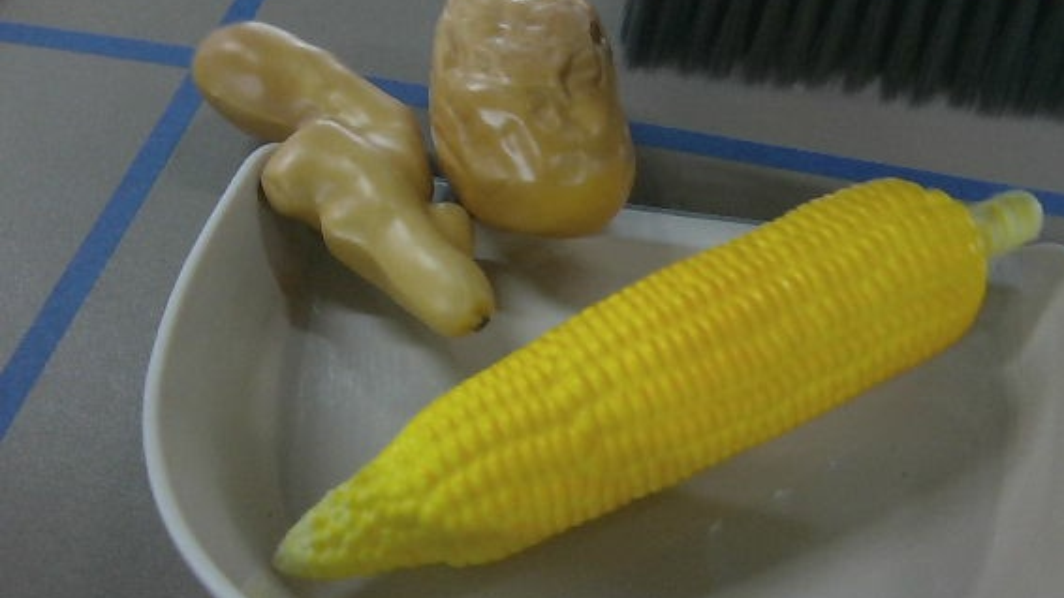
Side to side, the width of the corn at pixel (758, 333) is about 4 cm.
